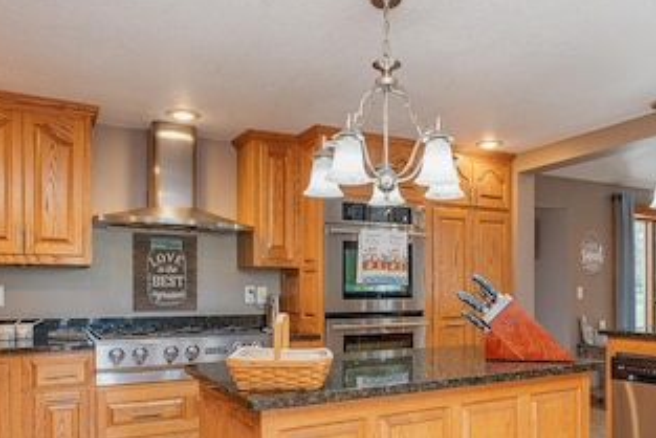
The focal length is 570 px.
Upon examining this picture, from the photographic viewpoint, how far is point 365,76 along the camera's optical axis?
9.77ft

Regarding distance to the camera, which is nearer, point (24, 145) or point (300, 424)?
point (300, 424)

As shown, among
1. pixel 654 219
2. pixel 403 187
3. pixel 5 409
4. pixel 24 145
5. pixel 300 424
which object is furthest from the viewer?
pixel 654 219

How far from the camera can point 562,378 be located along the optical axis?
182 centimetres

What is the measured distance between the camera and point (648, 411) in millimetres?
2712

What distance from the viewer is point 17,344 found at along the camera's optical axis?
119 inches

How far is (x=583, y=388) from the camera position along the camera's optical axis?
1871 mm

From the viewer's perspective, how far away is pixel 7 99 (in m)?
3.26

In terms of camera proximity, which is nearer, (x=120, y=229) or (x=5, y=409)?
(x=5, y=409)

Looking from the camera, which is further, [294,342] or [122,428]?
[294,342]

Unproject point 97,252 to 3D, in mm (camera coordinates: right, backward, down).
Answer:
(-1477, -3756, 242)

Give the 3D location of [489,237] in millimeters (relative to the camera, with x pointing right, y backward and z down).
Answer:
(1246, -4290, 163)

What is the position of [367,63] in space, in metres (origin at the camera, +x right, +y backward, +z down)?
(0.20, -2.83, -0.72)

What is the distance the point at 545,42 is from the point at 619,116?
1.33m

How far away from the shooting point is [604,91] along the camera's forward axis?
3.16 m

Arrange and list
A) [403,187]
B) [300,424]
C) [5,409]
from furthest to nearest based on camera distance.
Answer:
1. [403,187]
2. [5,409]
3. [300,424]

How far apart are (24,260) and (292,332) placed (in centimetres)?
163

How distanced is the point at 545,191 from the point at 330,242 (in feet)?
10.7

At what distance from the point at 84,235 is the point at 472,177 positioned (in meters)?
2.69

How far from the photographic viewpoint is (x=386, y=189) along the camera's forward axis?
2.15 metres

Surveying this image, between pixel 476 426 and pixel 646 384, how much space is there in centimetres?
165

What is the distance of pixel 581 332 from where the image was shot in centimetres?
589

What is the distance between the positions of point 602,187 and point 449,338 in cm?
340
